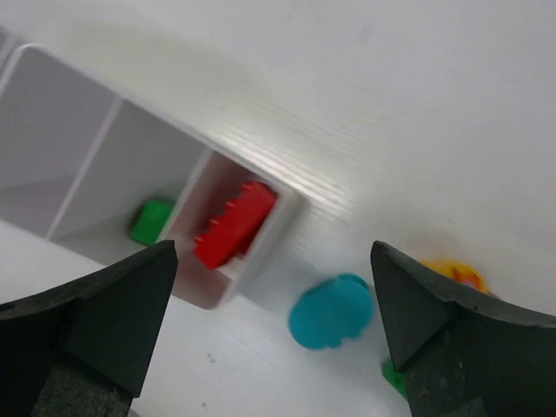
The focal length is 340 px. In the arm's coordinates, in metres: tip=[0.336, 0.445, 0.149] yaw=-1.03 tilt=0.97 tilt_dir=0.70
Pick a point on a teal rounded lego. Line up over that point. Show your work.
Teal rounded lego: pixel (331, 313)
Spot straight below the gripper: (314, 243)
Offset right in the picture ~ 0.016 m
Offset up in the picture ~ -0.048 m
Picture right, in the arm's axes = (cos(yaw), sin(yaw)) = (cos(-1.03), sin(-1.03)) = (0.515, -0.857)
Picture up, in the arm's axes = (-sin(yaw), cos(yaw)) = (0.857, 0.515)
Move = offset right * picture right + offset up * picture up = 0.016 * (0.515, -0.857) + (-0.048) * (0.857, 0.515) = (-0.033, -0.038) m
New position = tip + move = (0.336, 0.445) + (-0.033, -0.038) = (0.303, 0.407) m
Length of the move = sqrt((-0.033)**2 + (-0.038)**2) = 0.050 m
Already lined up (within 0.02 m)? 0.050 >= 0.02, so no
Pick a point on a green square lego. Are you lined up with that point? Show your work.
Green square lego: pixel (155, 213)
Spot straight below the gripper: (314, 243)
Offset right in the picture ~ -0.108 m
Offset up in the picture ~ 0.022 m
Picture right, in the arm's axes = (cos(yaw), sin(yaw)) = (cos(-1.03), sin(-1.03)) = (0.515, -0.857)
Picture up, in the arm's axes = (-sin(yaw), cos(yaw)) = (0.857, 0.515)
Move = offset right * picture right + offset up * picture up = -0.108 * (0.515, -0.857) + 0.022 * (0.857, 0.515) = (-0.037, 0.104) m
New position = tip + move = (0.336, 0.445) + (-0.037, 0.104) = (0.299, 0.549) m
Length of the move = sqrt((-0.037)**2 + 0.104**2) = 0.110 m
Lined up (within 0.02 m)? 0.110 >= 0.02, so no
